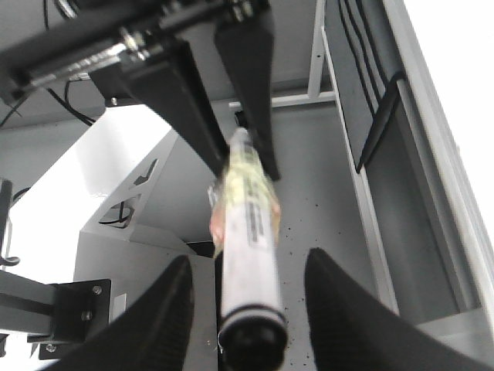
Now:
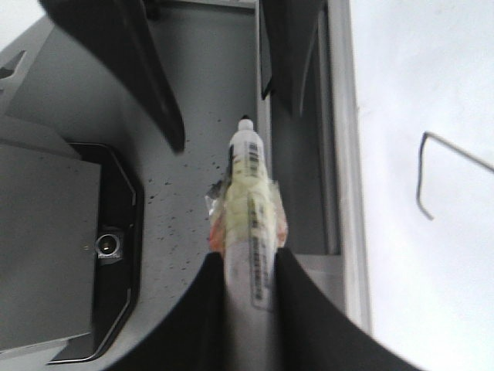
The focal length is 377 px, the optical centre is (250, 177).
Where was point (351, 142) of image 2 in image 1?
[459, 179]
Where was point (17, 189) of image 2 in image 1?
[150, 283]
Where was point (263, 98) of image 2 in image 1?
[358, 172]
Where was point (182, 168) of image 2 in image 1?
[288, 256]
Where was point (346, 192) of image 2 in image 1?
[466, 228]
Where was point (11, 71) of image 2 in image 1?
[147, 177]
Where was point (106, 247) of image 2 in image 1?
hidden
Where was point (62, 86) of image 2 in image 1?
[176, 196]
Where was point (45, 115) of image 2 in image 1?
[165, 223]
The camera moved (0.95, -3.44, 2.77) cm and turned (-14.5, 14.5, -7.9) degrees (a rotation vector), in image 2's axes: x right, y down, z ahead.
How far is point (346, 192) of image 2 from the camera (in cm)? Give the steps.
Match in image 1: (466, 228)
Lens distortion: small
Corrected for the turn = (466, 228) rotated by (14.5, -14.5, 7.9) degrees = (350, 152)
Disparity in y = 152 - 192 = -40 px
Pixels from centre = 152 - 177 = -25 px
Depth = (focal length * move down - pixels from centre * move ahead) / disparity = (377 * (-3.44) - (-25) * 2.77) / (-40) = (-1296.88 - (-69.25)) / (-40) = -1227.63 / (-40) = 30.7 cm
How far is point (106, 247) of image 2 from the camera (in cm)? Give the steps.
Match in image 1: hidden, so can't triangulate
Estimated depth ≈ 85.5 cm
